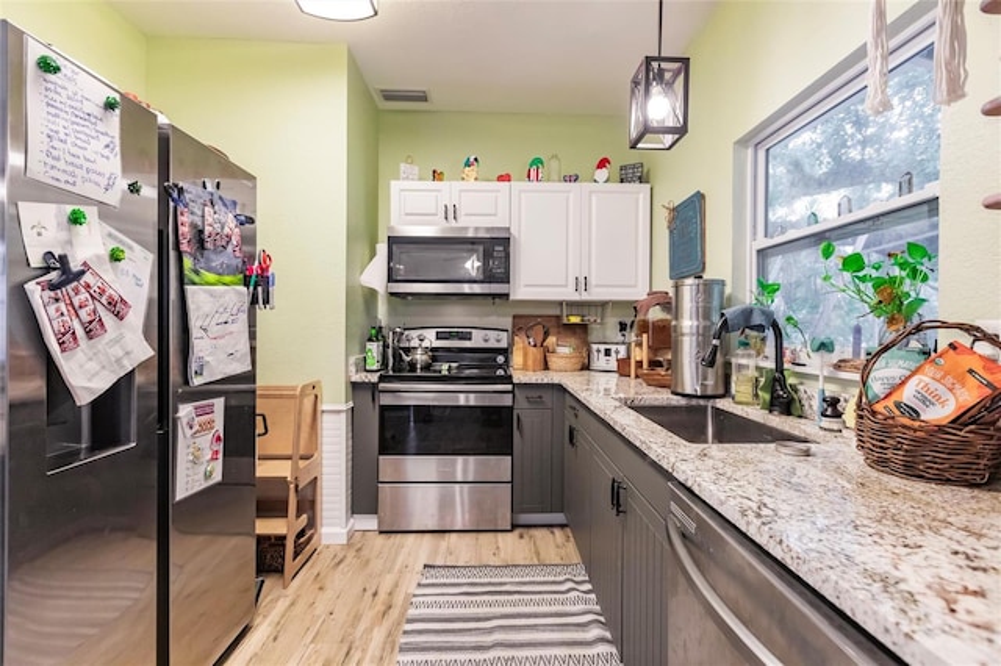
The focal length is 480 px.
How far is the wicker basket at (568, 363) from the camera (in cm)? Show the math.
Edge pixels: (546, 361), (586, 361)
True size ~ 26.9 cm
Size in pixels = 586 - 546 = 40 px
Distance = focal length * true size / size in pixels = 480 * 26.9 / 40 = 322.8 cm
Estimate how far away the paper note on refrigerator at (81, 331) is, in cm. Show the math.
Edge pixels: (46, 273), (107, 390)
True size ~ 29.0 cm
Size in pixels = sqrt((107 - 46)**2 + (390 - 273)**2) = 132 px
Distance = focal length * true size / size in pixels = 480 * 29.0 / 132 = 105.5 cm
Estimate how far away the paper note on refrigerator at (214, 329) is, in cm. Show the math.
Edge pixels: (215, 286), (219, 380)
True size ~ 30.0 cm
Size in pixels = sqrt((219 - 215)**2 + (380 - 286)**2) = 94 px
Distance = focal length * true size / size in pixels = 480 * 30.0 / 94 = 153.2 cm
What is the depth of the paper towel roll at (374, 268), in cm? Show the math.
Edge pixels: (380, 242), (377, 292)
True size ~ 30.9 cm
Size in pixels = sqrt((380 - 377)**2 + (292 - 242)**2) = 50 px
Distance = focal length * true size / size in pixels = 480 * 30.9 / 50 = 296.6 cm
